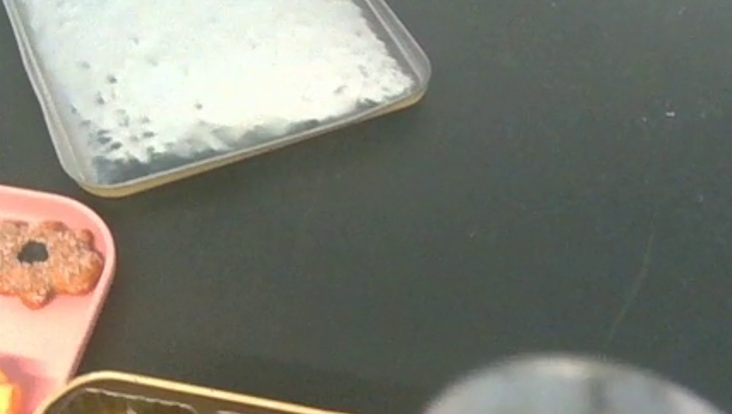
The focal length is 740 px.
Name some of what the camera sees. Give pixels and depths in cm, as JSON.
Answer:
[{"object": "cookie tin", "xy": [224, 399], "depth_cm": 24.8}]

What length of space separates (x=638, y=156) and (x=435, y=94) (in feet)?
0.39

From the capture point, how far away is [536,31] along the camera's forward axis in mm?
455

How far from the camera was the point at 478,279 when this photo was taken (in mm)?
346

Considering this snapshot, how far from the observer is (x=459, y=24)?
0.45 metres

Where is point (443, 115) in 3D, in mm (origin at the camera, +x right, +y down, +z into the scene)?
(43, -49, 406)

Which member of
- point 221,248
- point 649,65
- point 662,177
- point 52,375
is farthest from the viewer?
point 649,65

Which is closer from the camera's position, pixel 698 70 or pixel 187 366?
pixel 187 366

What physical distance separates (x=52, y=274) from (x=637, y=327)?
25.5 cm

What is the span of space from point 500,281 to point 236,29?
199 millimetres

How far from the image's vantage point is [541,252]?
357 millimetres

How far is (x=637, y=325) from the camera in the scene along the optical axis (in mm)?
336

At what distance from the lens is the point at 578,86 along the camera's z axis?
42.9 centimetres

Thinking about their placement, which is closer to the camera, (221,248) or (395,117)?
(221,248)

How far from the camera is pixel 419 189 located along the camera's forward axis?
37.4 cm

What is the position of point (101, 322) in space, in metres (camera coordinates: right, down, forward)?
(-0.106, 0.048, 0.321)

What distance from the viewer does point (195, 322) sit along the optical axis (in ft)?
1.06

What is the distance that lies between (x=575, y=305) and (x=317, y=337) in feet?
0.40
